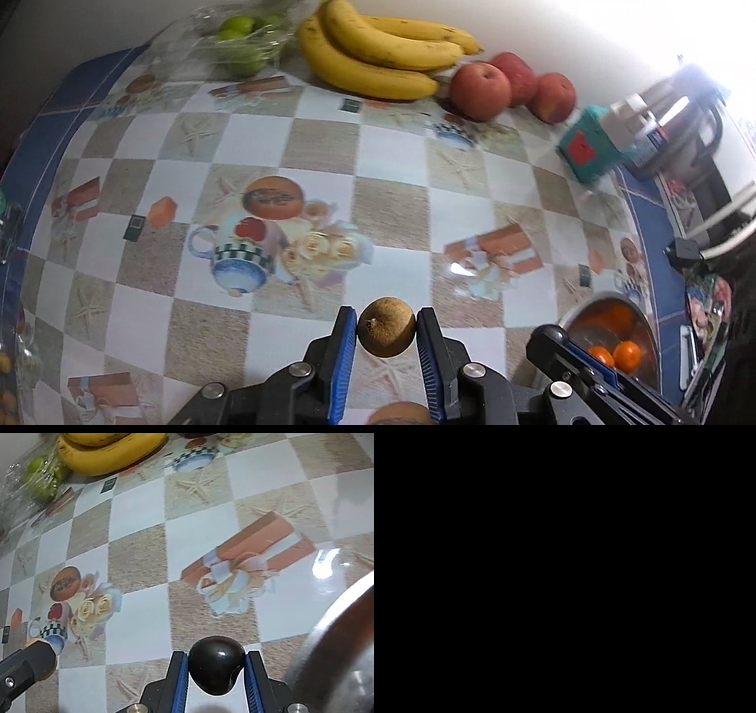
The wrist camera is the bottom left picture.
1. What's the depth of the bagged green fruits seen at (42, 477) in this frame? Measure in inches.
About 12.4 in.
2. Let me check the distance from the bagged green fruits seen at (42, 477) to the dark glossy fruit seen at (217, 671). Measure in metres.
About 0.376 m.
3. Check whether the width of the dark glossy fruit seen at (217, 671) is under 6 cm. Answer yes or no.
Yes.
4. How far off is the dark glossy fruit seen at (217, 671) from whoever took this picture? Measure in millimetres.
About 111 mm.
